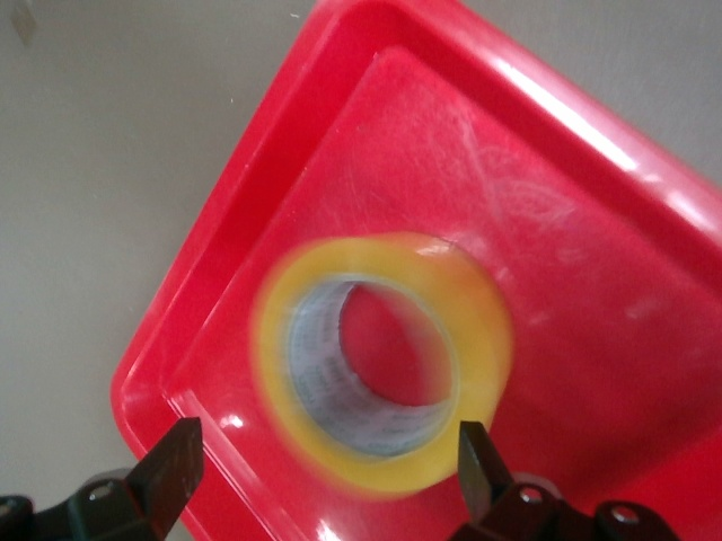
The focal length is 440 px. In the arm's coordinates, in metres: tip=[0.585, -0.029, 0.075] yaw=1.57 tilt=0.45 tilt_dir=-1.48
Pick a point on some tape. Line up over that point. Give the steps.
Tape: pixel (381, 445)
Where the gripper would land: (402, 364)
Error right in the picture ≈ 0.005 m (measured in the arm's xy plane; from this camera angle, the point appears left of the landing spot)
Error up in the picture ≈ -0.023 m
Picture right, in the arm's axes = (cos(yaw), sin(yaw)) = (cos(1.57), sin(1.57)) = (0.001, 1.000)
Picture up, in the arm's axes = (-sin(yaw), cos(yaw)) = (-1.000, 0.001)
Move = error right * picture right + error up * picture up = 0.005 * (0.001, 1.000) + (-0.023) * (-1.000, 0.001) = (0.023, 0.005) m
Goal = tip + move = (0.585, -0.029) + (0.023, 0.005) = (0.608, -0.024) m
Distance to move = sqrt(0.023^2 + 0.005^2) = 0.024 m
Lined up to begin with (within 0.02 m)? 0.024 >= 0.02, so no
